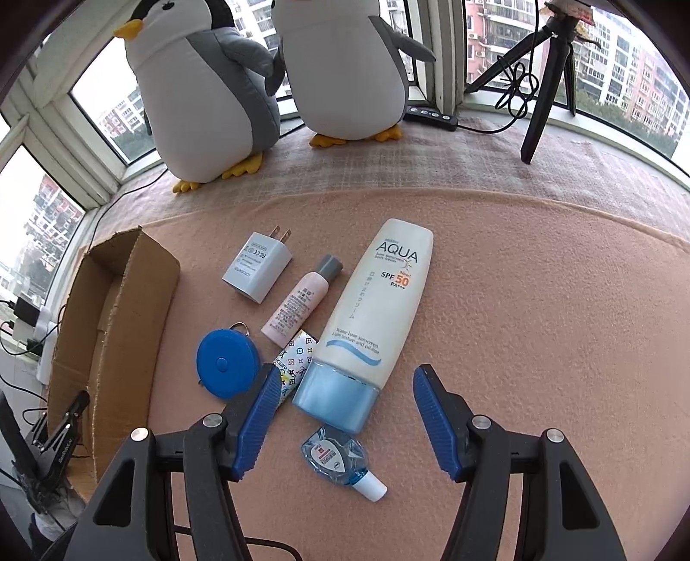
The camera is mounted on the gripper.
Question: So how far away from us is the small eye-drop bottle at (340, 464) in this picture? Measure in centimetres.
Answer: About 12.8 cm

Question: how far the white charger plug at (258, 268) from the small eye-drop bottle at (340, 464)
Measure in centimetres.
Answer: About 14.1 cm

Question: Where along the depth axis is the patterned packet at (296, 360), counting from the camera? Measure in centimetres.
Answer: About 16.4 cm

Question: Is the blue tape measure at (227, 362) more in the foreground than the spot at pixel (221, 455)? Answer yes or no.
Answer: No

Question: Does the white AQUA sunscreen tube at (370, 311) appear deeper in the image than the white charger plug at (258, 268)? Answer yes or no.
Answer: No

